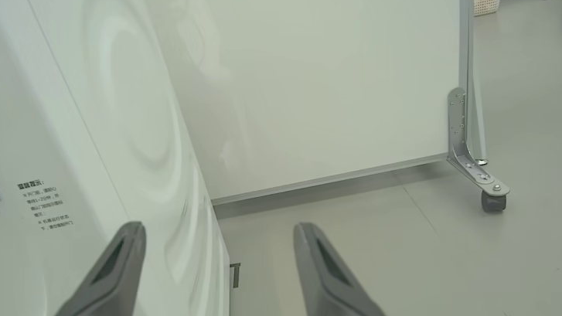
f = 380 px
How far is it from pixel column 328, row 83 over to pixel column 211, row 262 in inches?
=> 19.3
How far from the camera would you say pixel column 328, row 83 is in inches?
=> 36.2
Order pixel column 40, row 190 and pixel column 419, row 252 by distance to the camera: which is closest?
=> pixel column 40, row 190
distance from pixel column 419, row 252 to pixel column 549, row 78 in inches?
=> 43.2
What's the distance from my viewpoint to pixel column 211, row 262 in inches?
=> 25.7
How far from pixel column 40, row 190 is pixel column 447, row 239 in inches?
=> 31.5
camera to pixel column 447, row 239 distance pls
Use inches.
=> 33.4
